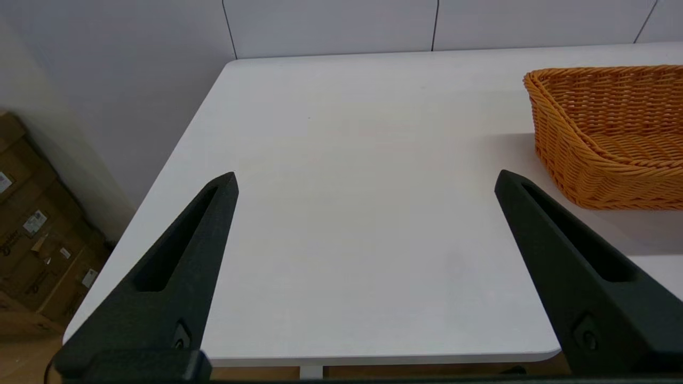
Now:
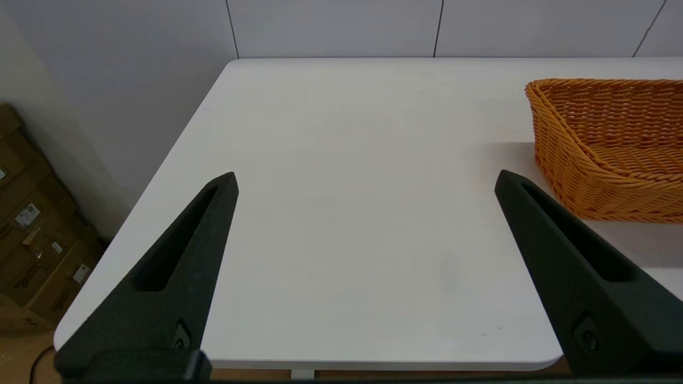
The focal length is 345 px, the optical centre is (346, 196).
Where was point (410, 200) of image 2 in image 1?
[411, 195]
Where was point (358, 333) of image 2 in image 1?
[362, 329]
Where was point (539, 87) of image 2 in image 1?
[537, 77]
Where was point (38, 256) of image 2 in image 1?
[47, 262]
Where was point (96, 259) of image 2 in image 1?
[102, 263]
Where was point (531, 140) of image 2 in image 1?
[531, 130]
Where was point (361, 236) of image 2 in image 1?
[363, 232]
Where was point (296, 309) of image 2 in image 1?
[300, 306]
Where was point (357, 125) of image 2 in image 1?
[357, 122]
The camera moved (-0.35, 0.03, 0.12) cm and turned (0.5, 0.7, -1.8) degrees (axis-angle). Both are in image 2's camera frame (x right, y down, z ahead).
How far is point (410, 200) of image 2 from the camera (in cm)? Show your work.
In image 1: (411, 195)
Lens distortion: small
Corrected for the turn = (411, 195) rotated by (-0.5, -0.7, 1.8) degrees = (407, 200)
Shift in x = 407 − 410 = -3 px, too small to triangulate
Depth by eye ≈ 39.2 cm
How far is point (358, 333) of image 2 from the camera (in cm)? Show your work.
In image 1: (362, 329)
Lens distortion: small
Corrected for the turn = (362, 329) rotated by (-0.5, -0.7, 1.8) degrees = (354, 333)
Shift in x = 354 − 358 = -4 px, too small to triangulate
Depth by eye ≈ 27.8 cm
